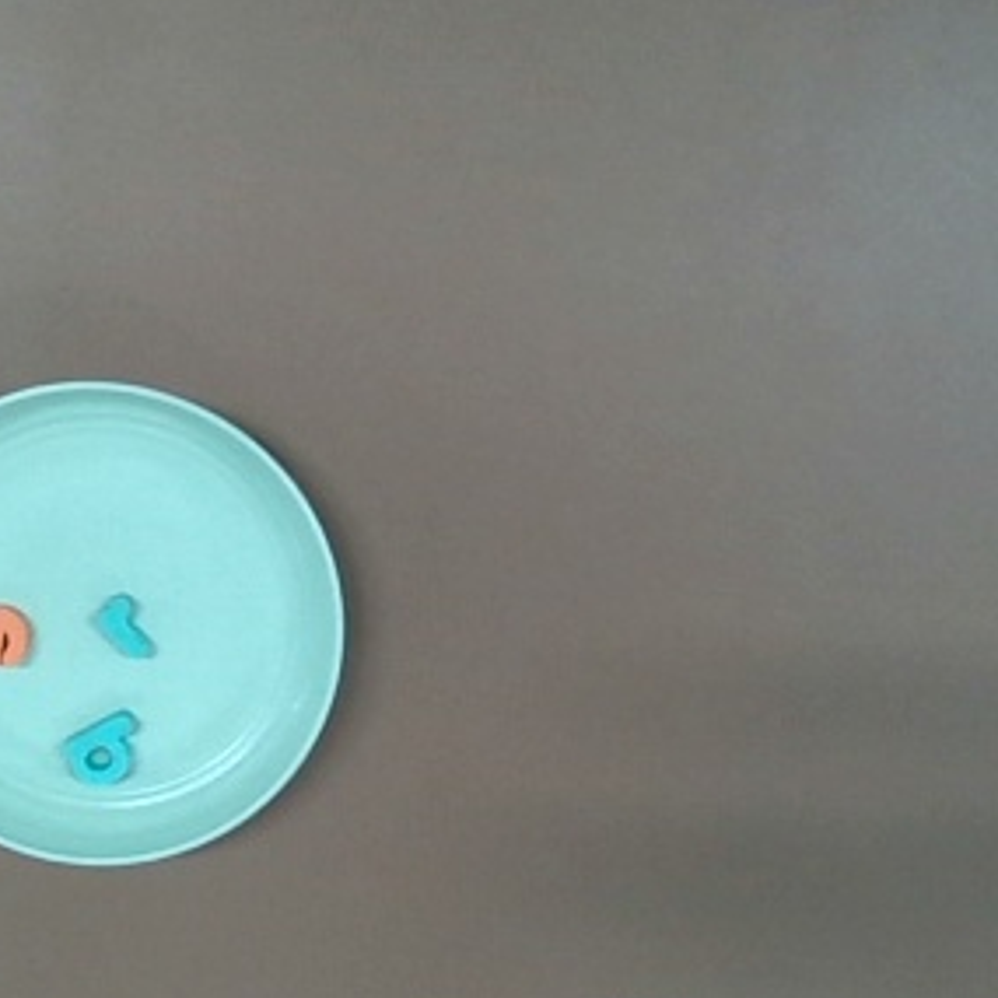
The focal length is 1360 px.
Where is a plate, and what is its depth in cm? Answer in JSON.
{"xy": [92, 593], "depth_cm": 56.1}
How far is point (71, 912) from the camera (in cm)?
58.8
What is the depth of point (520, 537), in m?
0.557
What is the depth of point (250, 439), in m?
0.526
